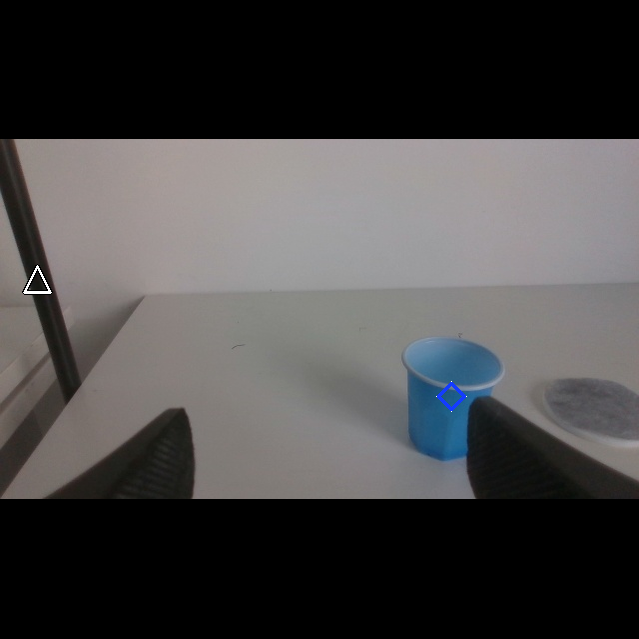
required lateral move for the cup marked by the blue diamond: Right
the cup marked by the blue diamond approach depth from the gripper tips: 0.167 m
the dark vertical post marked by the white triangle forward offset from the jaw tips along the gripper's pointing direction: 0.278 m
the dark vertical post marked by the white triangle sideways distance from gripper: 0.245 m left
